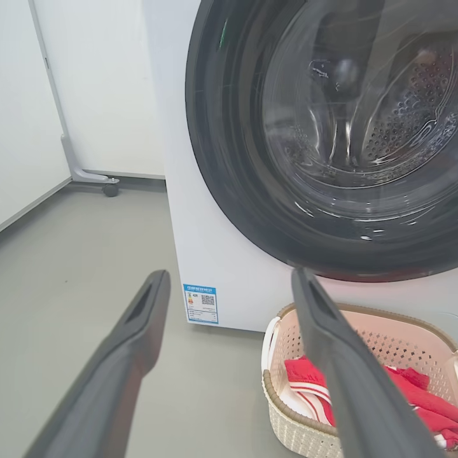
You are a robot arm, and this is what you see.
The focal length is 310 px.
### the blue sticker at [198, 294] how wide
A rough figure will do. Write numbers in words.
Sixty-three millimetres.

### I want to know how far the basket at [407, 344] is from the camera. A rough figure will do. Write numbers in words.
Four hundred ninety-eight millimetres.

### How far is the basket at [407, 344] away from the blue sticker at [198, 294]? A rough figure will do. Write numbers in words.
Three hundred sixty-three millimetres.

